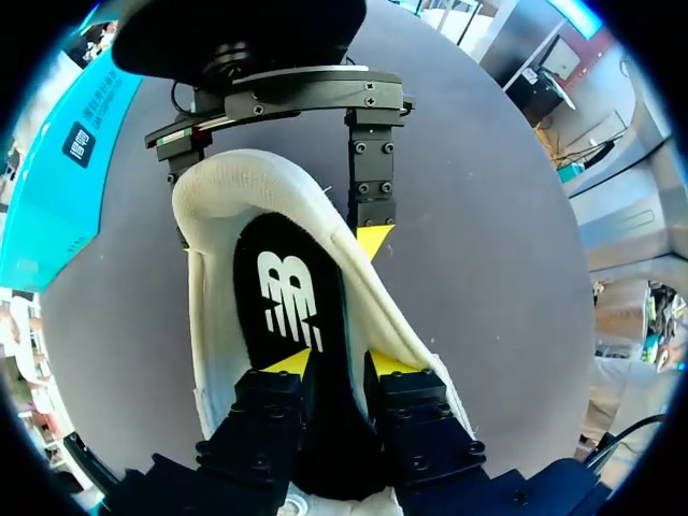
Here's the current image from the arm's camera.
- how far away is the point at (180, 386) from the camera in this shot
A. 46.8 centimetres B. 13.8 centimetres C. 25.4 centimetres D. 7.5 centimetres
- B. 13.8 centimetres
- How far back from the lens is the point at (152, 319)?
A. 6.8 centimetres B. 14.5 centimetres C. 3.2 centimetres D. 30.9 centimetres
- B. 14.5 centimetres
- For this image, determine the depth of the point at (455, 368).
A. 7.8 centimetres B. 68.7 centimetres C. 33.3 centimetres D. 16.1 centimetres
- D. 16.1 centimetres
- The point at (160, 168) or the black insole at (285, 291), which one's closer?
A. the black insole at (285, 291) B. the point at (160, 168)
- A. the black insole at (285, 291)
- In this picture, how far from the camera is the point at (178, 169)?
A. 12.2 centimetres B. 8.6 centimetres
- B. 8.6 centimetres
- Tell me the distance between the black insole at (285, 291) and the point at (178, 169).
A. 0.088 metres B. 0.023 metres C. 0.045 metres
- A. 0.088 metres
